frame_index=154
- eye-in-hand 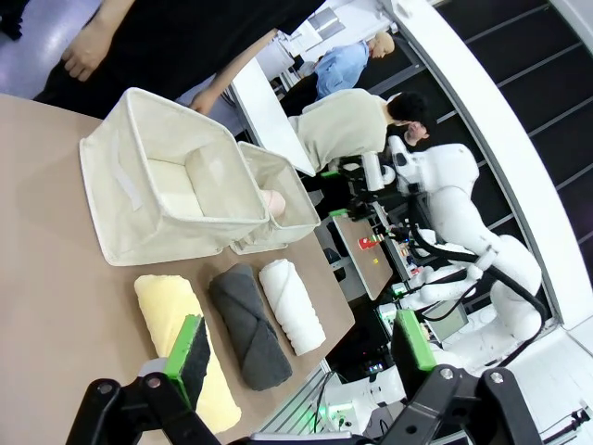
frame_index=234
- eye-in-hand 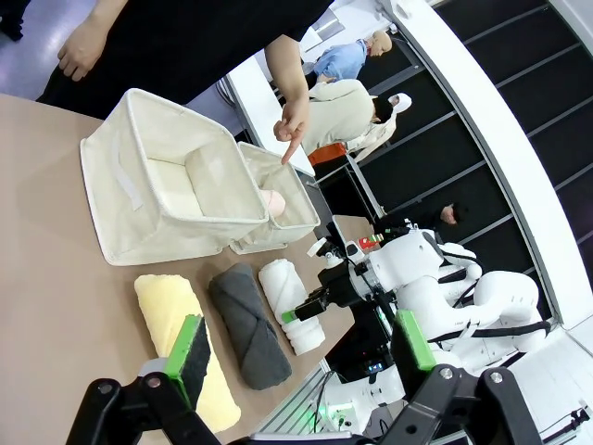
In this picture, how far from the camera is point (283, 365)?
52 cm
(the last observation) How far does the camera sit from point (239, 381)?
52 cm
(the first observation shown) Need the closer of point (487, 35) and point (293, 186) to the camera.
Point (293, 186)
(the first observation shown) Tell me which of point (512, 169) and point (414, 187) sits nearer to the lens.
Point (414, 187)
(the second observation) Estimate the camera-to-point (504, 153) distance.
352 cm
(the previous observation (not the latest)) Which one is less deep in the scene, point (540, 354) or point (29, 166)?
Point (29, 166)
